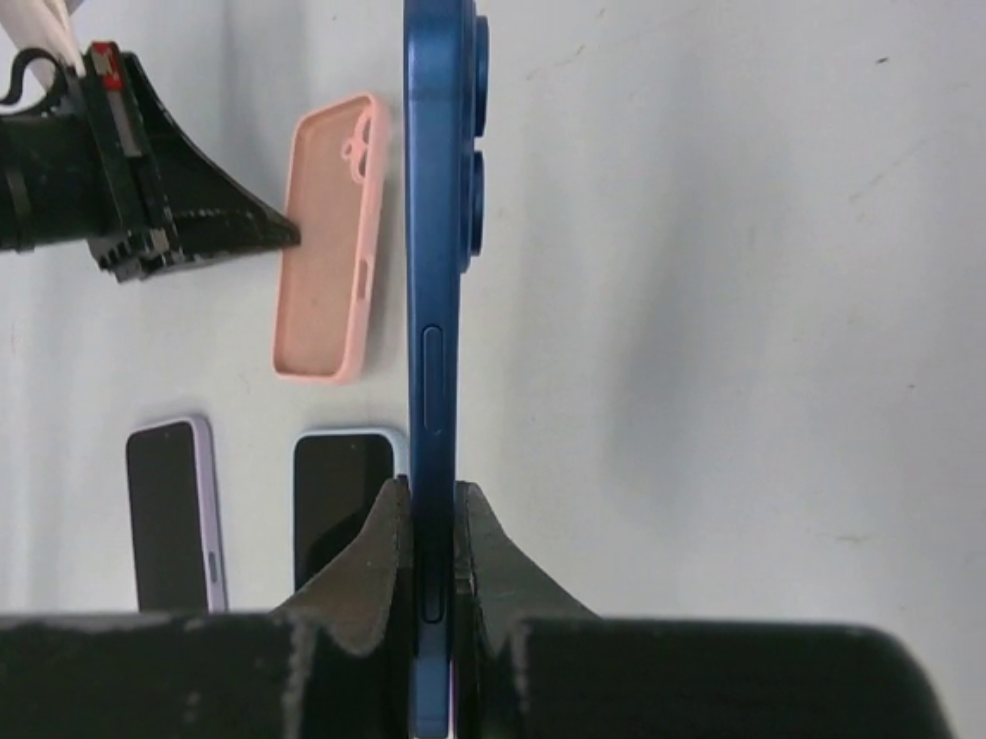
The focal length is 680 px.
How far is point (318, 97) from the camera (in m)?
0.40
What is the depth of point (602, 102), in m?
0.32
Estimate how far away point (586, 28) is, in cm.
32.1
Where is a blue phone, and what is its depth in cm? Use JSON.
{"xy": [443, 30], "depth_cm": 8.6}
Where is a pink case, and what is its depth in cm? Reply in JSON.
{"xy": [340, 142], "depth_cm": 38.0}
